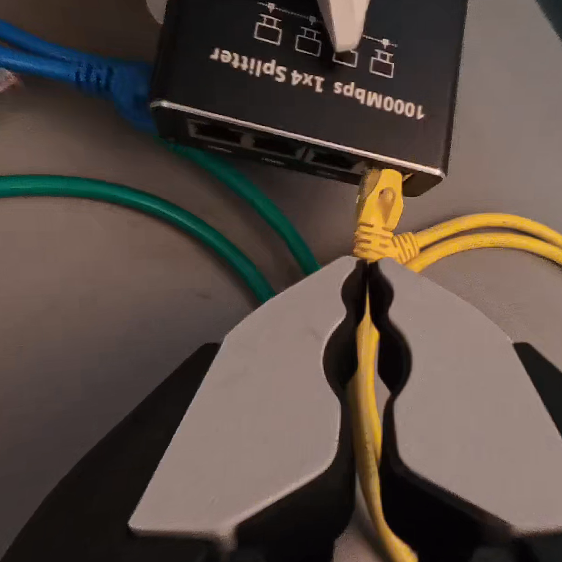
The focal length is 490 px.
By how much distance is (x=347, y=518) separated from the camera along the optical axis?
7.8 cm

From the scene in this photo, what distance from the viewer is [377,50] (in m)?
0.140

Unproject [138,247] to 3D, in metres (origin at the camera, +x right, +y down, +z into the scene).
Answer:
(-0.042, -0.010, 0.167)

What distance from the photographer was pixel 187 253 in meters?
0.170

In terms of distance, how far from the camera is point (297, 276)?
6.88 inches

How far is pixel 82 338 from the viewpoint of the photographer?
0.153 metres

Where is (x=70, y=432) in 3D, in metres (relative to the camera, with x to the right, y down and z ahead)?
(-0.053, 0.041, 0.143)

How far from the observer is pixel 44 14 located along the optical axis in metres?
0.196

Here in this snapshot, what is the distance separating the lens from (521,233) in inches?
8.03

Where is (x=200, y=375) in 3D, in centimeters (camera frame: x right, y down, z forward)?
(-1.3, 1.7, 9.3)

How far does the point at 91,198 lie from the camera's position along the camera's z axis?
0.553 ft

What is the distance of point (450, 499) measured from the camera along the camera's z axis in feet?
0.208
